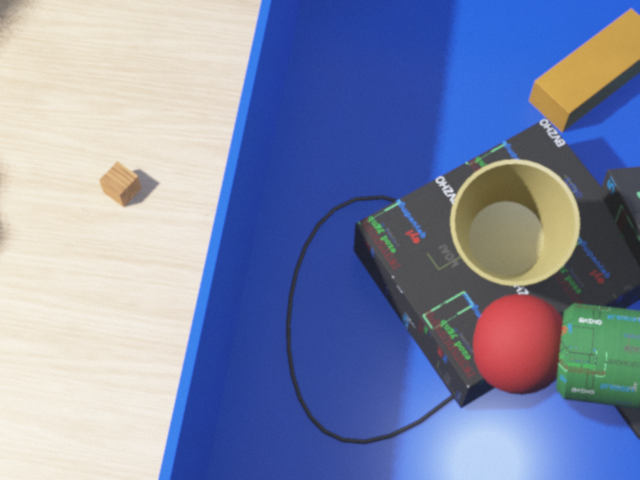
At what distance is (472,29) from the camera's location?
42.11 inches

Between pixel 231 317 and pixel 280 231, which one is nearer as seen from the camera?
pixel 231 317

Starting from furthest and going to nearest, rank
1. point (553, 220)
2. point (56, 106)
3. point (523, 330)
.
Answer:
point (56, 106)
point (553, 220)
point (523, 330)

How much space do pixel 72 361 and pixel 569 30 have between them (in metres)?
0.534

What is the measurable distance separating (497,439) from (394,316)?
5.07 inches

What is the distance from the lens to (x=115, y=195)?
3.229 ft

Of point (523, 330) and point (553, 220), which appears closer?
point (523, 330)

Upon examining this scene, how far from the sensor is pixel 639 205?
0.887 m

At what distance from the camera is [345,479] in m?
0.895

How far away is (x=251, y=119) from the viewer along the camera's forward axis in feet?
2.840

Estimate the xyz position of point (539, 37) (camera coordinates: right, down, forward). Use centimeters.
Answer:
(20.1, -18.5, 106.6)

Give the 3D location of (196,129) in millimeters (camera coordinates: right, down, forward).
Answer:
(-109, -98, 1029)

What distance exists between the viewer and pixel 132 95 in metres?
1.044

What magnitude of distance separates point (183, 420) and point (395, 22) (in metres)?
0.480

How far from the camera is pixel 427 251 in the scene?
0.912 metres

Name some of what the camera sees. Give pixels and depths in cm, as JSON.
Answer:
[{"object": "block", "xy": [120, 184], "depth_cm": 98.0}]

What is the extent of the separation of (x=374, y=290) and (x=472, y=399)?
12.3cm

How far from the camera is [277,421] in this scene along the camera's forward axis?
914mm
